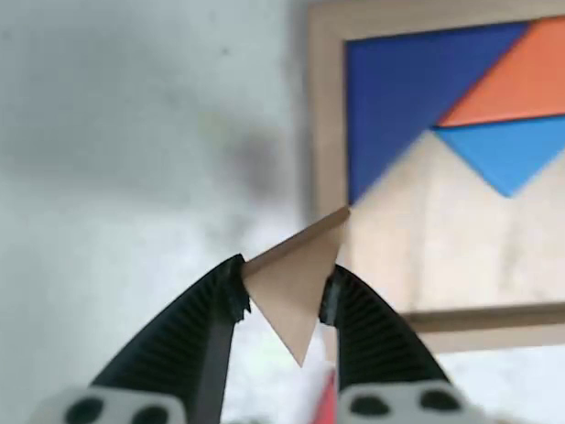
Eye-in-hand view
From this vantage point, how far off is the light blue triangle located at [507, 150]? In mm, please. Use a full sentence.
The range from the camera to the light blue triangle located at [507, 150] is 126 mm.
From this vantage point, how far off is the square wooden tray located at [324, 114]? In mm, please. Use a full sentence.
The range from the camera to the square wooden tray located at [324, 114] is 122 mm.
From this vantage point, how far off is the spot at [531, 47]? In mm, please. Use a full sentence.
The range from the camera to the spot at [531, 47] is 115 mm.
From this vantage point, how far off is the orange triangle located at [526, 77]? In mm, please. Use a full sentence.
The range from the camera to the orange triangle located at [526, 77] is 118 mm.
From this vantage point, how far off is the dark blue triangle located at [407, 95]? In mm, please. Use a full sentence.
The range from the camera to the dark blue triangle located at [407, 95] is 120 mm.
